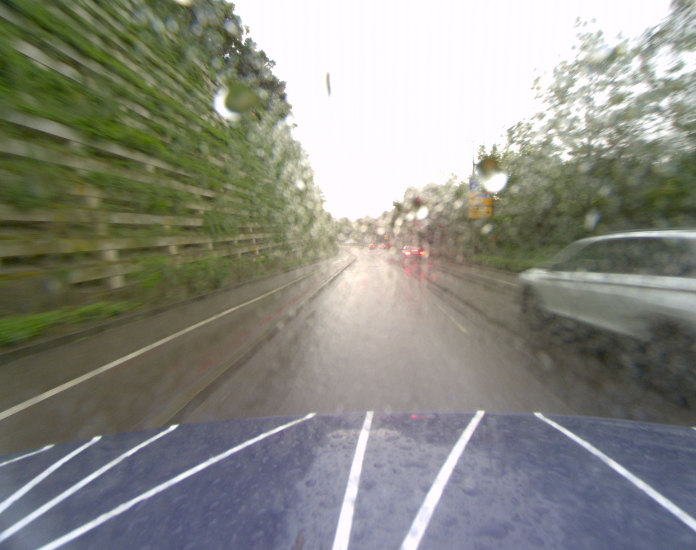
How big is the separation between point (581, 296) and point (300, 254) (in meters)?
22.9

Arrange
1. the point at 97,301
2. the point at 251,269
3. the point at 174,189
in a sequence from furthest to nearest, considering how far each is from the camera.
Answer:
the point at 251,269
the point at 174,189
the point at 97,301

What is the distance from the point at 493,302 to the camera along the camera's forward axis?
855 cm

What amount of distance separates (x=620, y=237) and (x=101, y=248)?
46.0 ft

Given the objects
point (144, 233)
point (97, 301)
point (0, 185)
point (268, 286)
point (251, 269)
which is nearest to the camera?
point (0, 185)

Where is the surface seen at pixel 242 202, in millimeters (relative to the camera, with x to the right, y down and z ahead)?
(-5118, -3629, 16263)

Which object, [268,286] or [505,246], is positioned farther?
[505,246]

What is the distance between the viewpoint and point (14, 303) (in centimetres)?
560

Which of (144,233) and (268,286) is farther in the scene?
(268,286)

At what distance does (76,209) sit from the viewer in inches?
289

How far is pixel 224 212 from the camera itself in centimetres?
1388

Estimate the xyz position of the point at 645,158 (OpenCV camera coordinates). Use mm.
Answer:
(7947, -3091, 7906)

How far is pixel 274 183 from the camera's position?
25.8 metres

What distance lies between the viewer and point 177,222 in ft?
34.0

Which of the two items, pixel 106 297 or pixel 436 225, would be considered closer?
pixel 106 297

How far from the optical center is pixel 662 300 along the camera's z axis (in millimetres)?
2892

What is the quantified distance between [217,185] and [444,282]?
10094 millimetres

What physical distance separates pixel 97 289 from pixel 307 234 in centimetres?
2178

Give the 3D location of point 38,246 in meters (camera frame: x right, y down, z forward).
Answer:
(-5.35, -0.53, 6.09)

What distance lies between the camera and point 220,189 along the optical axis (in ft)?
45.9

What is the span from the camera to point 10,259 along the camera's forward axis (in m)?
5.67

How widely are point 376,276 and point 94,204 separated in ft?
37.4

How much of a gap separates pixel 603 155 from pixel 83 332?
14278 millimetres
